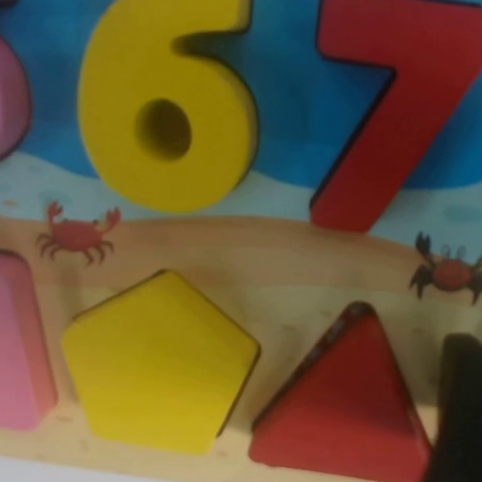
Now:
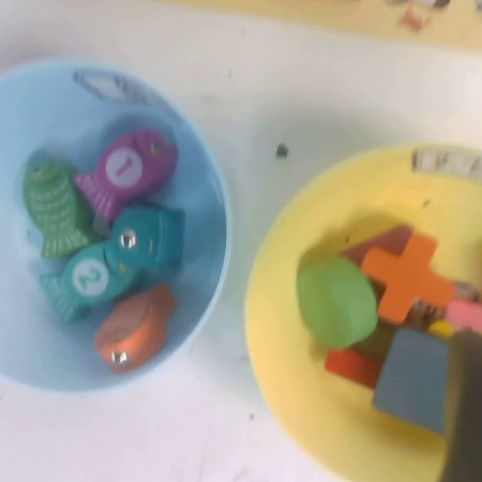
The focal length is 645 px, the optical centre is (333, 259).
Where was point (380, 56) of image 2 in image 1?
out of view
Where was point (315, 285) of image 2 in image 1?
out of view
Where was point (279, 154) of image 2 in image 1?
out of view
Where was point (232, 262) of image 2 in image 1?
out of view
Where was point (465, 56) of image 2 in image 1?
out of view
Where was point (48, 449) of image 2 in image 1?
out of view
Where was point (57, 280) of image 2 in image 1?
out of view
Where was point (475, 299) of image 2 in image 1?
out of view
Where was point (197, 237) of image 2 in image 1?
out of view
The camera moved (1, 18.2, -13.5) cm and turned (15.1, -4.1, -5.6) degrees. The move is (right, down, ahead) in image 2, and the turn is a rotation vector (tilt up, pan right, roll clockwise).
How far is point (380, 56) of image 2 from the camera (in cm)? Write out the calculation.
Same point in image 1: out of view, so can't triangulate
Depth ≈ 25.8 cm
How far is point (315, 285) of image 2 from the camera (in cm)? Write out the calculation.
Same point in image 1: out of view, so can't triangulate
Depth ≈ 23.9 cm
